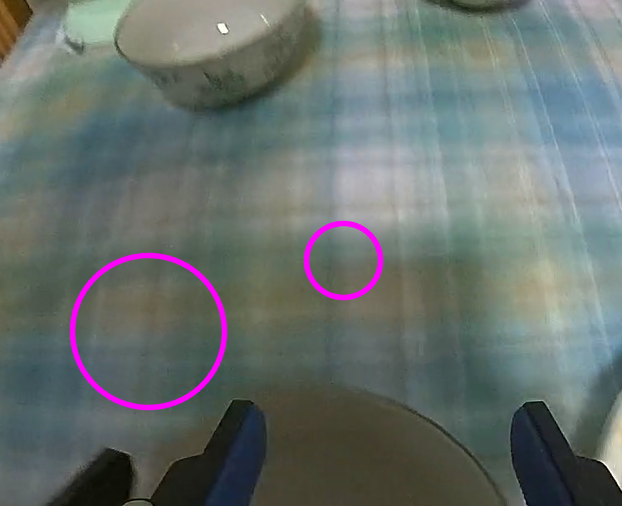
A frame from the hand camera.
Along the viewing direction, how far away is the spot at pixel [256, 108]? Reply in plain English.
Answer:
0.327 m, roughly.
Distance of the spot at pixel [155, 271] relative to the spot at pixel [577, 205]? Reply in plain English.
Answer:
It's about 0.236 m.
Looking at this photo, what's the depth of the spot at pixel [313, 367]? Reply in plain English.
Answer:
The depth is 0.236 m.
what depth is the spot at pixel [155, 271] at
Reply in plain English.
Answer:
Around 0.278 m.
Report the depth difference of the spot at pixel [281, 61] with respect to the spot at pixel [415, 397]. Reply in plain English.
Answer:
0.082 m farther.
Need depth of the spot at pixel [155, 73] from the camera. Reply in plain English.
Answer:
Roughly 0.276 m from the viewpoint.
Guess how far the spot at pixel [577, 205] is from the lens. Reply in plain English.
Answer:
0.254 m from the camera.
